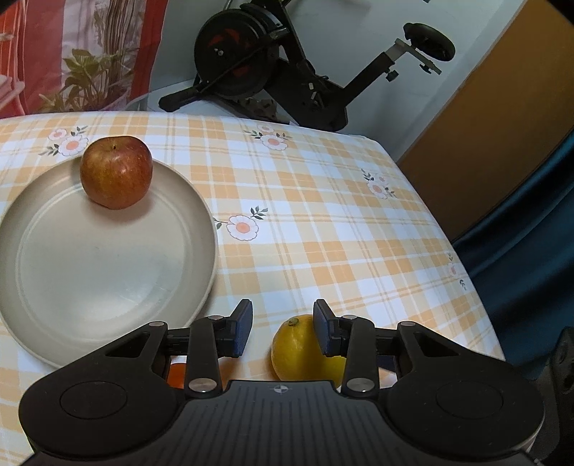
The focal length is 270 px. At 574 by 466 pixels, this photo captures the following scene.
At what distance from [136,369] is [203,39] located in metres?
1.43

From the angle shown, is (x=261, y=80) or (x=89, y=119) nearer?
(x=89, y=119)

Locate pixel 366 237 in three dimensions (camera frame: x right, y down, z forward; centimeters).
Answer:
(10.5, -0.6, 31.8)

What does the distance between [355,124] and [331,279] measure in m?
1.23

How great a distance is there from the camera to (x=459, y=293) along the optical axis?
33.7 cm

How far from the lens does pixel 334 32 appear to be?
97.3 centimetres

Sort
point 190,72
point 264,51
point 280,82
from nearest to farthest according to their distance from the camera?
point 264,51, point 280,82, point 190,72

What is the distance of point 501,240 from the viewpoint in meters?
0.61

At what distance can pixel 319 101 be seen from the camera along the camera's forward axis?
0.97 metres

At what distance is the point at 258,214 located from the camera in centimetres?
27.4

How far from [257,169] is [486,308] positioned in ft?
2.04

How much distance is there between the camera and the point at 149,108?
104.0 cm

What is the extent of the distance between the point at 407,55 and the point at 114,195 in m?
1.30

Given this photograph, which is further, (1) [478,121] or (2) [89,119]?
(1) [478,121]

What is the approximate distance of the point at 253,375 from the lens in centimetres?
18.4

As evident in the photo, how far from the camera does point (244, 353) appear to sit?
0.628ft

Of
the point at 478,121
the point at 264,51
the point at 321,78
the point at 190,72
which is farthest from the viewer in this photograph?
the point at 190,72

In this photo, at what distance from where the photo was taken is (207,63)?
1.07 meters

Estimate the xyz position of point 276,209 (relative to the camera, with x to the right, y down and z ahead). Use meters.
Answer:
(-0.004, -0.036, 0.288)

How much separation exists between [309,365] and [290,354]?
0.01m

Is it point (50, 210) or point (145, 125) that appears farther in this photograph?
point (145, 125)

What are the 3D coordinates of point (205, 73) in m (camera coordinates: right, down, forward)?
(-0.384, -0.857, 1.125)

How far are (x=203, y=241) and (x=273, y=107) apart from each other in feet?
4.16
